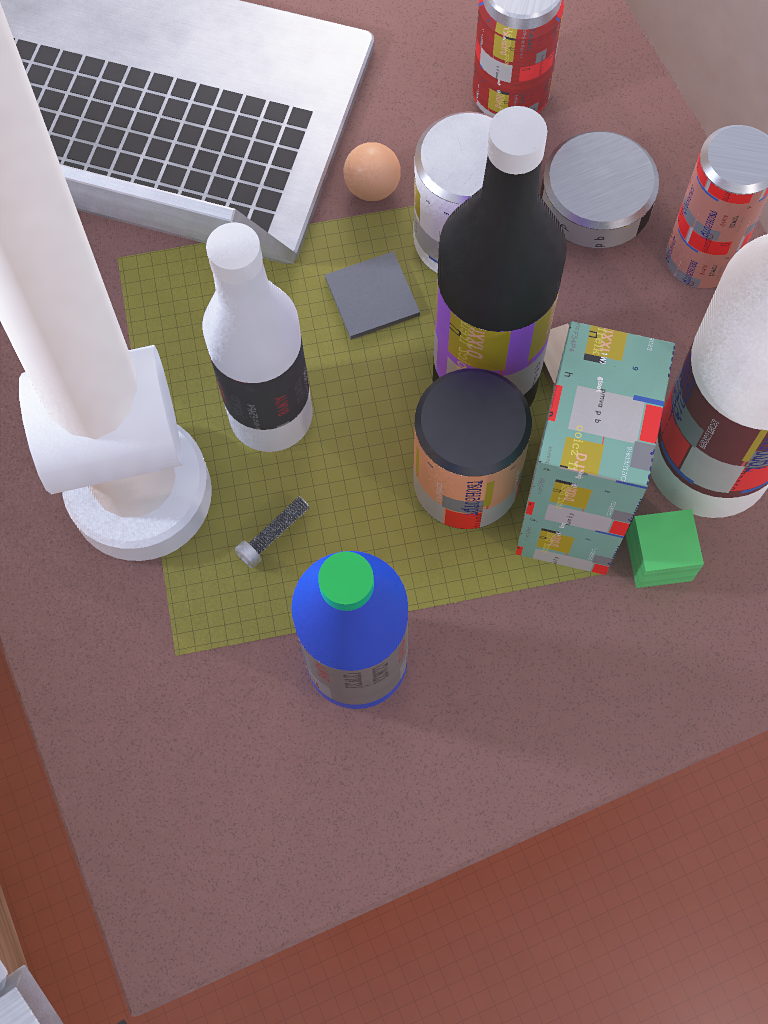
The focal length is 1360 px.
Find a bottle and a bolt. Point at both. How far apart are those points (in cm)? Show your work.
Bottle: at (255, 345), depth ≈ 82.6 cm
Bolt: at (270, 533), depth ≈ 93.4 cm
Gap across the image ≈ 11.6 cm
Depth gap = 93.4 − 82.6 = 10.8 cm
Straight-line distance = √(gap across the image² + depth gap²) = √(11.6² + 10.8²) = 15.8 cm
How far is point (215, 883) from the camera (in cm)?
87.0
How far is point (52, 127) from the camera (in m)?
1.05
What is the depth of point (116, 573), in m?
0.94
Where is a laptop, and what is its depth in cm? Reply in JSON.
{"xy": [192, 109], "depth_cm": 105.2}
